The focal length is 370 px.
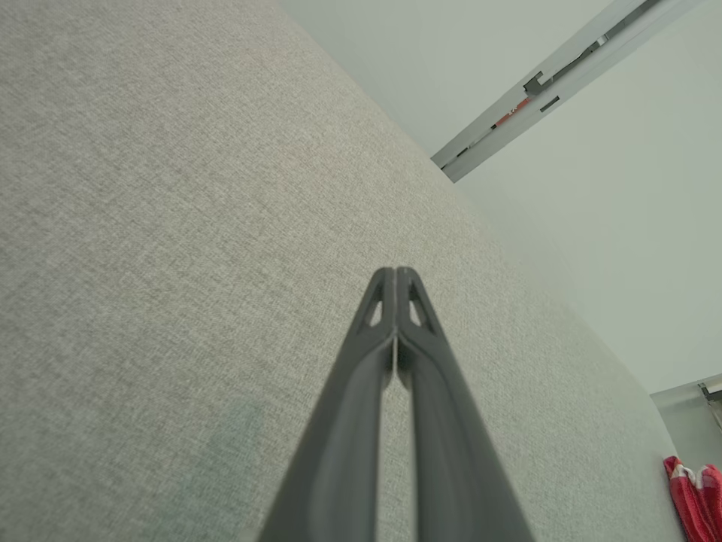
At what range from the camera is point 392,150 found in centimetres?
34.2

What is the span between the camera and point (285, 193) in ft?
0.715

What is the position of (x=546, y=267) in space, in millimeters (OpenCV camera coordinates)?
(437, -9, 827)

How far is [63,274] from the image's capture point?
0.134 meters

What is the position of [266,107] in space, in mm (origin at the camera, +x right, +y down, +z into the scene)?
(-63, -111, 245)

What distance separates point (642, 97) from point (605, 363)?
45.6 centimetres

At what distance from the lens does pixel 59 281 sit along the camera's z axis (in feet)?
0.434

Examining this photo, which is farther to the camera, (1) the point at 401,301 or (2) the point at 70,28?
(2) the point at 70,28

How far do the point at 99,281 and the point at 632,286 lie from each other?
3.287 feet

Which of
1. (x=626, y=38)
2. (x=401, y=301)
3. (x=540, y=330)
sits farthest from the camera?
(x=626, y=38)

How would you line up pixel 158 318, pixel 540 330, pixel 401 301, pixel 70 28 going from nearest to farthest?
pixel 401 301, pixel 158 318, pixel 70 28, pixel 540 330

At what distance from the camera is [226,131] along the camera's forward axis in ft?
0.693

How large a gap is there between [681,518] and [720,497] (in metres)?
0.050

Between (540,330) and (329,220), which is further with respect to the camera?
(540,330)

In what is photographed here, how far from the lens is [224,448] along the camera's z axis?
143 millimetres

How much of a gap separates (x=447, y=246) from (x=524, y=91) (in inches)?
17.96

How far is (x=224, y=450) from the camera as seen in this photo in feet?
0.468

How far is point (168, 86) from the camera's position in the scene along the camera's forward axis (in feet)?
0.656

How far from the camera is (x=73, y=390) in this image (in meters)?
0.123

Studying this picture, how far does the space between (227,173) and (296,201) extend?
4.1cm

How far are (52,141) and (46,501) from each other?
0.131m

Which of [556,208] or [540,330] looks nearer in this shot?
[540,330]

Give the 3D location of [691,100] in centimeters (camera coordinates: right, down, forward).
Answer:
(55.9, -28.8, 55.1)
